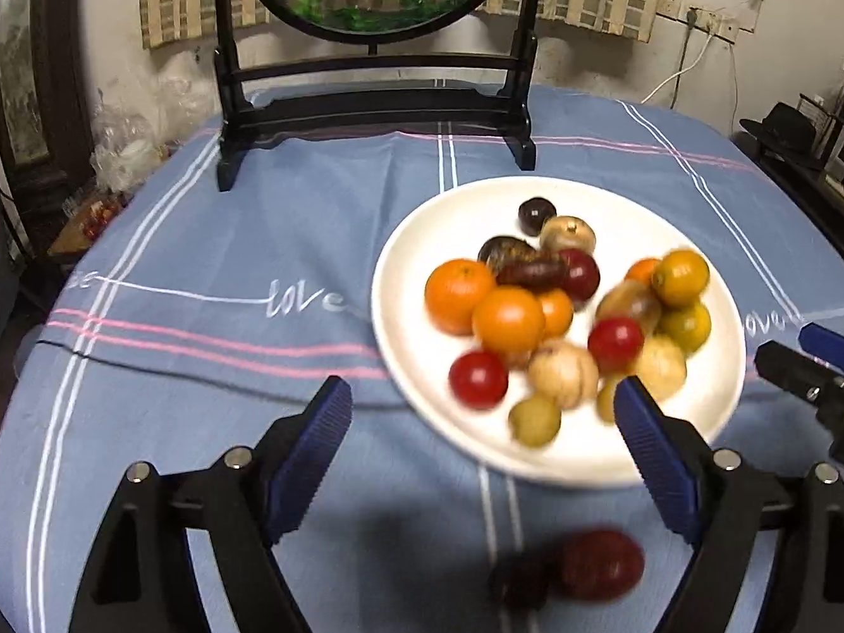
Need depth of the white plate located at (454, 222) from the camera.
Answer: 296mm
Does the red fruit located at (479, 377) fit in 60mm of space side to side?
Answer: Yes
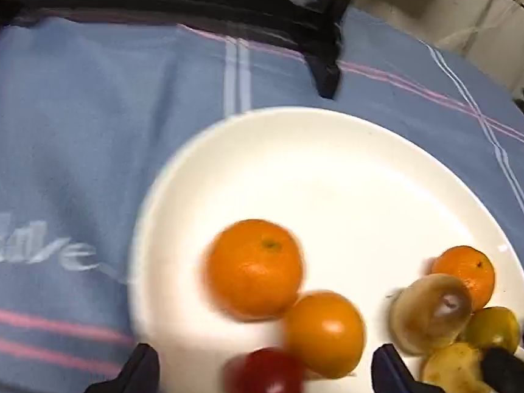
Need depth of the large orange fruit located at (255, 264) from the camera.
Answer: 152mm
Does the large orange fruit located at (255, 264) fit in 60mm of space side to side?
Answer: Yes
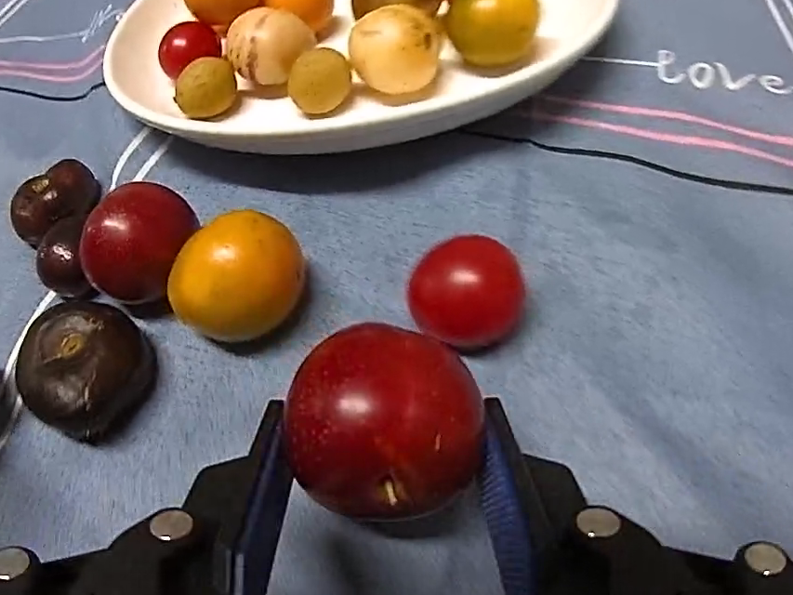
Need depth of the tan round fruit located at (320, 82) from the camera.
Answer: 214mm
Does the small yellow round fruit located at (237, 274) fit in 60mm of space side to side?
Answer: Yes
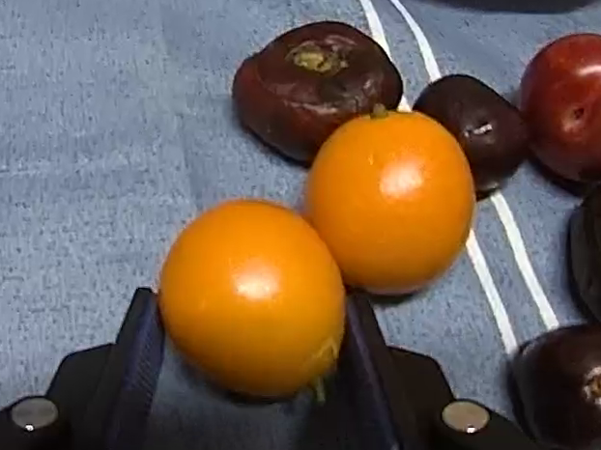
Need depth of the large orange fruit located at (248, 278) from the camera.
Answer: 101mm
